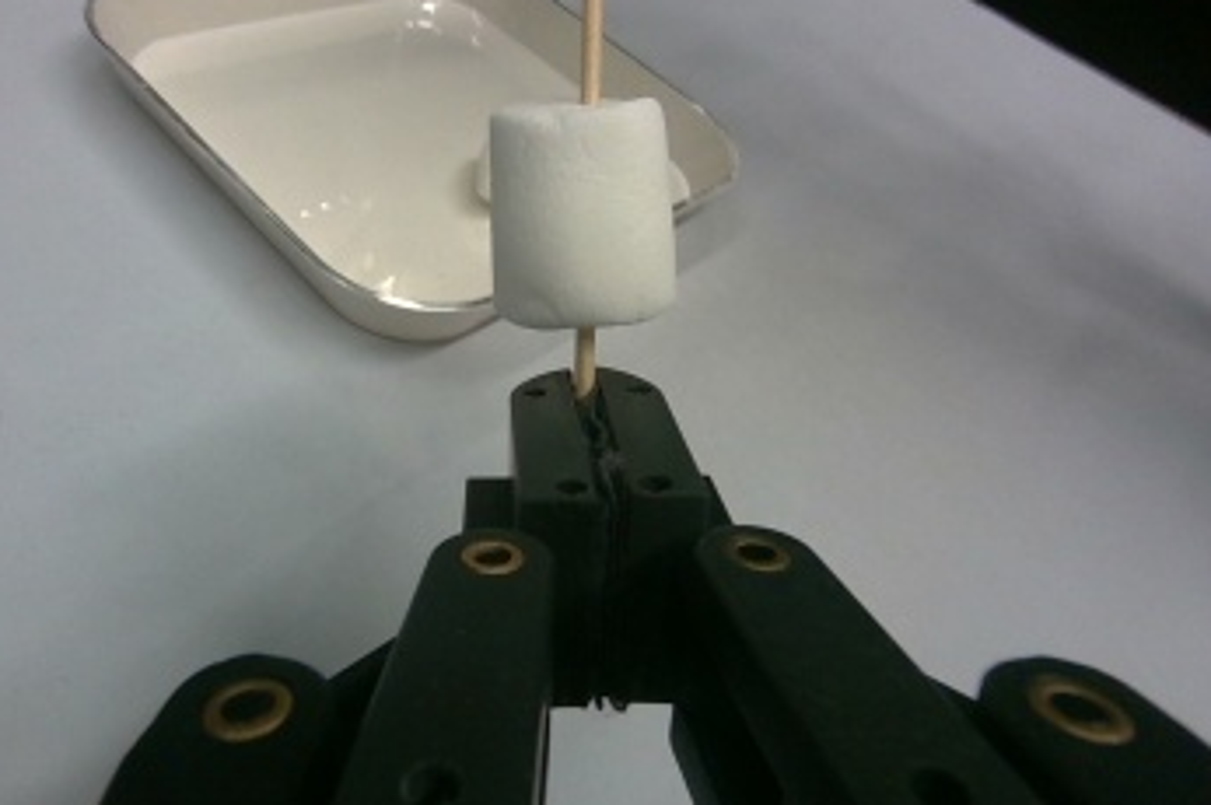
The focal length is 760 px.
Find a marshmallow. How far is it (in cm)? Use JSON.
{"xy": [582, 204], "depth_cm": 8.8}
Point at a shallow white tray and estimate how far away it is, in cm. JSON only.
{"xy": [323, 89], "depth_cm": 23.3}
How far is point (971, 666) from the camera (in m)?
0.167
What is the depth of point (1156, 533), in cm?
20.9
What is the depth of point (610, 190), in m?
0.088
